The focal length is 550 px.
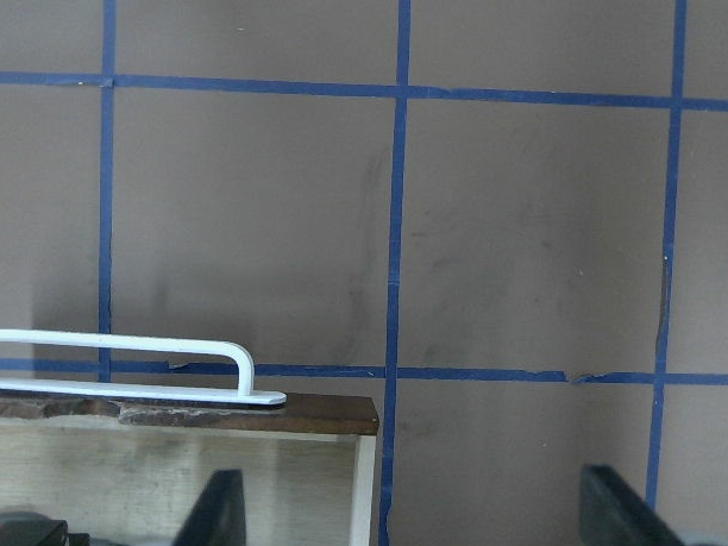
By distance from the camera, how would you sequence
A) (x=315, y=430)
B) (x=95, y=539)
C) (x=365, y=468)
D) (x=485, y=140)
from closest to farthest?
(x=315, y=430) < (x=365, y=468) < (x=95, y=539) < (x=485, y=140)

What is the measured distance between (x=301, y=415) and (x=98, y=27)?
0.37m

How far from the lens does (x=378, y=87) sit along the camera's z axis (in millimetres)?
462

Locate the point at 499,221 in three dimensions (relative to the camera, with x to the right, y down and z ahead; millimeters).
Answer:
(116, -44, 473)

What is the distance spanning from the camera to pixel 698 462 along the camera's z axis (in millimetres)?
492

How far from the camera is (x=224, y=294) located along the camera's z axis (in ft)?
1.54

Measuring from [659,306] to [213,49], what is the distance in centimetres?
44.2

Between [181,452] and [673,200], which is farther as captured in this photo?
[673,200]

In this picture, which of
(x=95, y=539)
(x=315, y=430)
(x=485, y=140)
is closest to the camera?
(x=315, y=430)

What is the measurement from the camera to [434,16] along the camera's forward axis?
0.46 m

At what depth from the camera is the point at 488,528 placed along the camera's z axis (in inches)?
19.30

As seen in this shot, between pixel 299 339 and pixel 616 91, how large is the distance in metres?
0.35

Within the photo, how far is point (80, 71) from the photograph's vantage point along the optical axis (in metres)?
0.45

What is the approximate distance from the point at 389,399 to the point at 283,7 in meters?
0.34

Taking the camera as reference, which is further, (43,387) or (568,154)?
(568,154)

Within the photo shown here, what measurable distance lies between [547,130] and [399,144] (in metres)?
0.13

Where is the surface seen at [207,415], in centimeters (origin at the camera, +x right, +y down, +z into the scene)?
(-8.4, 7.7, 29.7)

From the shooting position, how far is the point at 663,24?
46.5 centimetres

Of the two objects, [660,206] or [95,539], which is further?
[660,206]

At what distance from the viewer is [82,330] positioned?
1.537 feet

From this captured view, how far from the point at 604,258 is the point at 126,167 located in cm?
41.5

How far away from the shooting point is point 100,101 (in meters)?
0.46

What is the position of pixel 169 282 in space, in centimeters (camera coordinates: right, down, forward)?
(-16.5, 0.8, 46.8)
